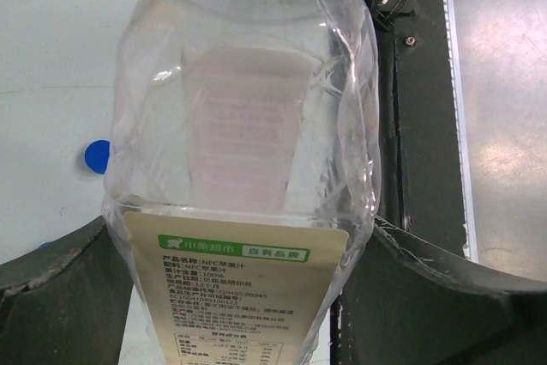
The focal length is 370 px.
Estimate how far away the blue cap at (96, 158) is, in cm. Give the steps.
Actual span ≈ 2.9 cm
Edges: (96, 141), (96, 173)
Span in pixels = 173 - 141 = 32 px
Depth = focal length × actual span / span in pixels = 370 × 2.9 / 32 = 33.5 cm
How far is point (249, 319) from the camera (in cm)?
11.3
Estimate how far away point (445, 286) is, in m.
0.065
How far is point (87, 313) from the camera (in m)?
0.088
